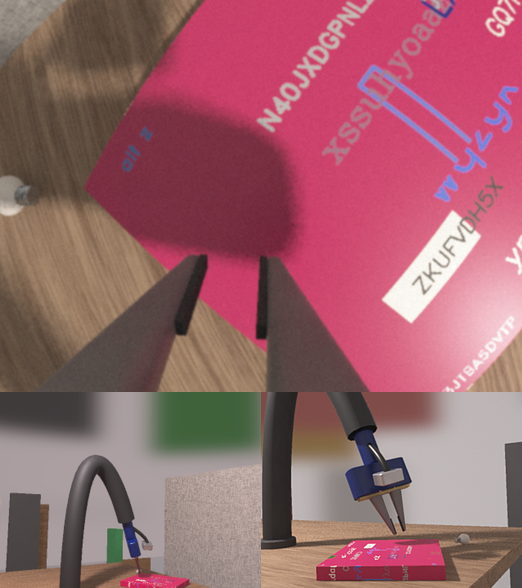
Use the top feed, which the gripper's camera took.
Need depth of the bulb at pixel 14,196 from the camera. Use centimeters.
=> 15.9 centimeters
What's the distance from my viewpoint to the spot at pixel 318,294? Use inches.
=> 4.6 inches
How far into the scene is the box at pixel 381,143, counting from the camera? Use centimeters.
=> 11.2 centimeters
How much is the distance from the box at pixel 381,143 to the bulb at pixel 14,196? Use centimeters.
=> 19.1 centimeters
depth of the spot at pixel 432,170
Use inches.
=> 4.2 inches
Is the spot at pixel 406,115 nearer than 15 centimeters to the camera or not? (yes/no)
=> Yes
